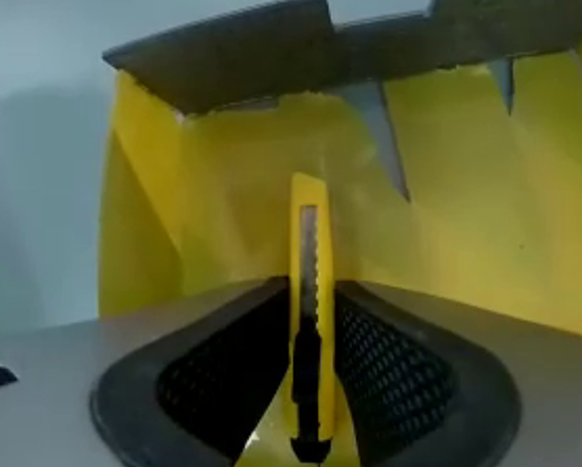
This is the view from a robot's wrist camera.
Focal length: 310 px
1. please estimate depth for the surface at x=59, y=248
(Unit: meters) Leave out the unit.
0.166
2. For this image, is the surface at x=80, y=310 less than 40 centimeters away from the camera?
Yep.
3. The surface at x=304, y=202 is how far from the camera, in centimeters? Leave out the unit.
12.4
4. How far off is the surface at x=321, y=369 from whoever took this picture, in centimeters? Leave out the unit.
11.1
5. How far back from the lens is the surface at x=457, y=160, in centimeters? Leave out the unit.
11.0
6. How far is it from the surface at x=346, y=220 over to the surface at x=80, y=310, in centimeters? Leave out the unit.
14.5
